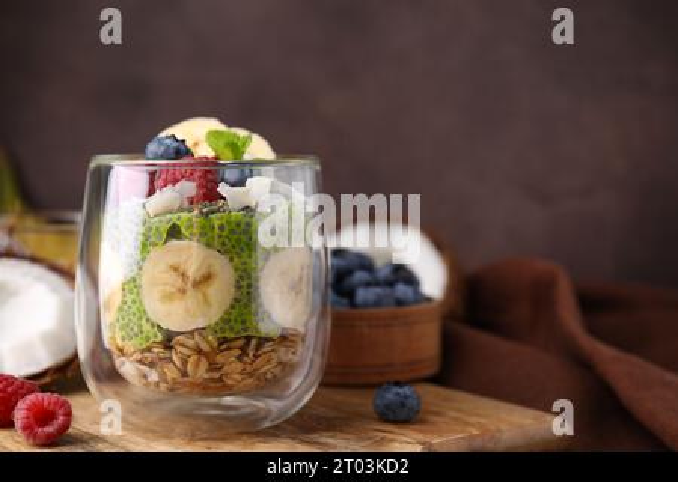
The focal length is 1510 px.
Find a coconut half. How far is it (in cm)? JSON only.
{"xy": [410, 255], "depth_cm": 74.4}
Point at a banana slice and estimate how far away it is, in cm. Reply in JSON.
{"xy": [186, 285], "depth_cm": 52.0}
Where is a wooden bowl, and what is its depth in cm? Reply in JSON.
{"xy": [384, 344], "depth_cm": 63.9}
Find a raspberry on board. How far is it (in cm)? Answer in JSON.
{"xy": [42, 417], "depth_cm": 52.7}
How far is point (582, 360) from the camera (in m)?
0.657
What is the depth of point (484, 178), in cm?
87.7
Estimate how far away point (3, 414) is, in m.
0.545
